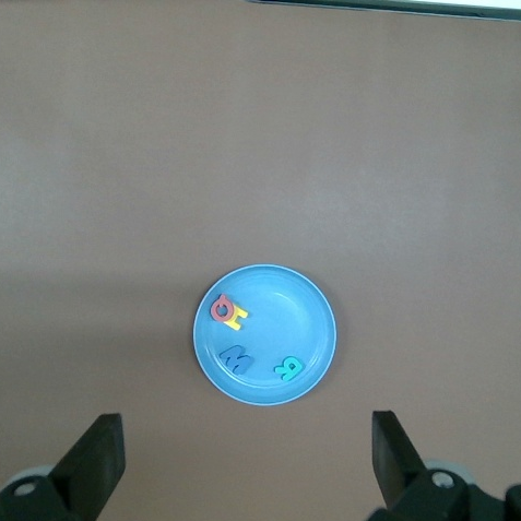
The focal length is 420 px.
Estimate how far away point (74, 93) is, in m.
0.60
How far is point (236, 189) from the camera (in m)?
0.60
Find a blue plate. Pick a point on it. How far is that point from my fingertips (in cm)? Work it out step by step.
Where the fingertips would meet: pixel (248, 417), depth ≈ 16.4 cm
Blue plate: pixel (265, 335), depth ≈ 60.4 cm
Forward = object depth - fingertip depth = 60.4 - 16.4 = 44.0 cm
Right of the fingertips ≈ -0.5 cm
Down from the fingertips ≈ 4.3 cm
Straight-line distance = sqrt(forward^2 + right^2 + down^2) = sqrt(44.0^2 + (-0.5)^2 + 4.3^2) = 44.2 cm
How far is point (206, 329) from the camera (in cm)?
59.8
